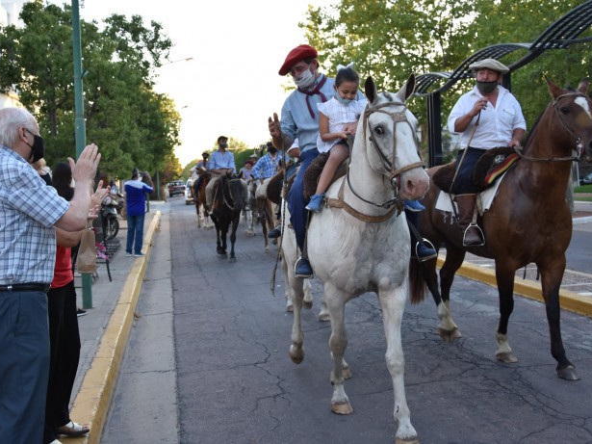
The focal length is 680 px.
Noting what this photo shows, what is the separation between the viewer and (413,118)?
4653 millimetres

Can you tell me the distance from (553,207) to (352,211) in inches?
84.3

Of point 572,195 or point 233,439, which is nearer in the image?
point 233,439

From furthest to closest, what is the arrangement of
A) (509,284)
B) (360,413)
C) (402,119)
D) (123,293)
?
(123,293) → (509,284) → (360,413) → (402,119)

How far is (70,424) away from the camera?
187 inches

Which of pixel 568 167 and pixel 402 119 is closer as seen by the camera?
pixel 402 119

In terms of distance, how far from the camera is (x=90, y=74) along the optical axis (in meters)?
15.9

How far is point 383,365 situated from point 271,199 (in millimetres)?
3256

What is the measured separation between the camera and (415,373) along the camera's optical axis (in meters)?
6.26

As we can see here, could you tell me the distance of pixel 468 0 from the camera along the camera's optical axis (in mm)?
33221

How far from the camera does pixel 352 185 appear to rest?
5.15 m

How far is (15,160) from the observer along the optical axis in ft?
11.4

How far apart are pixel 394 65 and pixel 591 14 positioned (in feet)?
85.1

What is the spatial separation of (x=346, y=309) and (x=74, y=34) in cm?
556

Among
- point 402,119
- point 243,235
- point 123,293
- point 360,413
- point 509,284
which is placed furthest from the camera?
point 243,235

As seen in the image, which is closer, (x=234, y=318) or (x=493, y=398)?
(x=493, y=398)

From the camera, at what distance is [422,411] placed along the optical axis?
527 centimetres

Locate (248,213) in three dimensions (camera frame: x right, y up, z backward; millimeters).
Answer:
(-1642, 302, -23728)

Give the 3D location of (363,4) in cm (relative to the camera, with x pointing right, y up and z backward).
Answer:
(367, 1185, -3725)

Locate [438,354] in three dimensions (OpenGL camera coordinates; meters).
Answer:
(1.42, -1.32, -6.81)

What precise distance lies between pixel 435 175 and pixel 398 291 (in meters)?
2.64

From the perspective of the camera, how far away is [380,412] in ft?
17.4

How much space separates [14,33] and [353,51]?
887 inches
